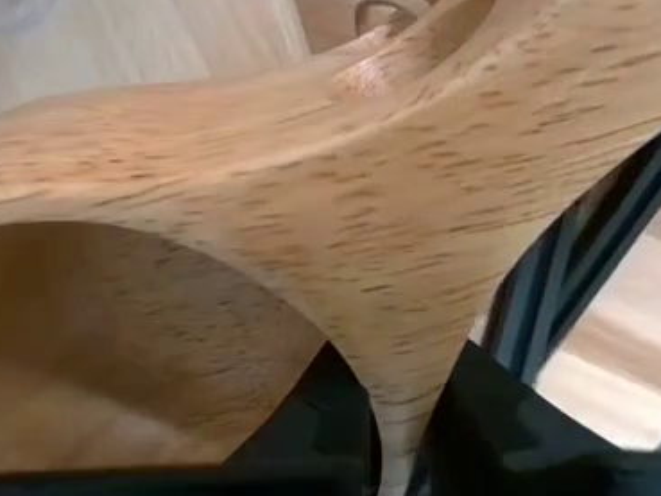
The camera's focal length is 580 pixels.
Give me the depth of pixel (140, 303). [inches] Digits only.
5.2

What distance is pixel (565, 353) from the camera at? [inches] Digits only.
14.2

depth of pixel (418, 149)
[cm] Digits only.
6.8

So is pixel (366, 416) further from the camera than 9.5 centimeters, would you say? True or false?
false

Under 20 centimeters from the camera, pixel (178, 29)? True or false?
true

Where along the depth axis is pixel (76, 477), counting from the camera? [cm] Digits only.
3.5

